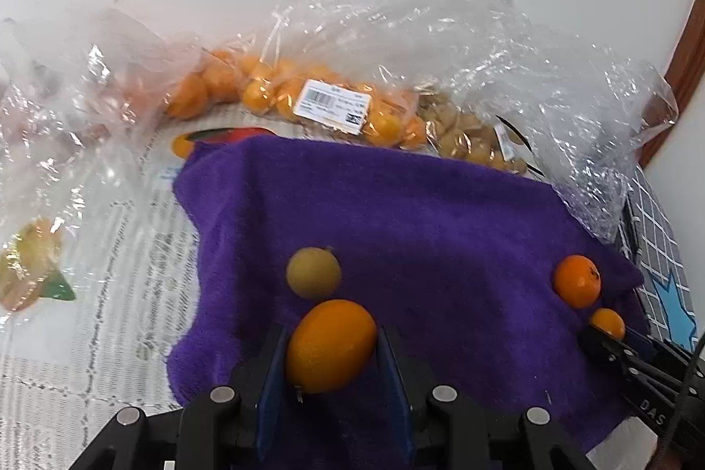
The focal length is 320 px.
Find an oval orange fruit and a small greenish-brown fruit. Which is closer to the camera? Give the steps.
Oval orange fruit: at (330, 345), depth ≈ 10.4 cm
Small greenish-brown fruit: at (313, 272), depth ≈ 14.5 cm
Compare the depths: 10.4 < 14.5
Closer: oval orange fruit
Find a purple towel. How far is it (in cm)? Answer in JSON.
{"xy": [440, 224], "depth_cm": 21.8}
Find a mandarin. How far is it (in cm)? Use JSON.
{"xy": [576, 280], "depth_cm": 18.6}
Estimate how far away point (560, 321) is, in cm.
19.0
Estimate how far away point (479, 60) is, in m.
0.248
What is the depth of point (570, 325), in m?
0.188
